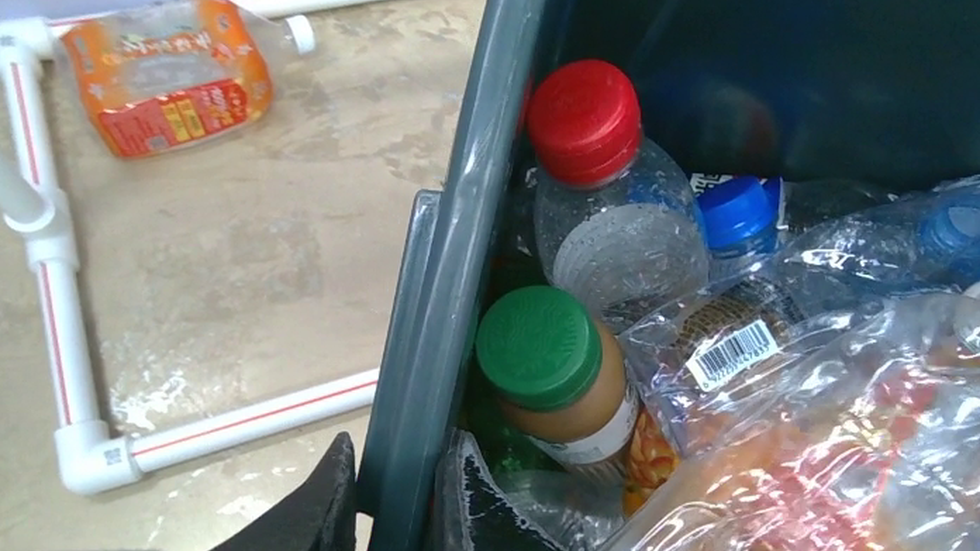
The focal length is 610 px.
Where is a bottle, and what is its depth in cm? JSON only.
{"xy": [621, 252], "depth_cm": 20.4}
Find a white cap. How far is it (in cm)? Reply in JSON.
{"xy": [307, 33], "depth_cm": 51.6}
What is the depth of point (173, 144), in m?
0.501
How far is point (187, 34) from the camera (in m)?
0.484
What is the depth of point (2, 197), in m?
0.408
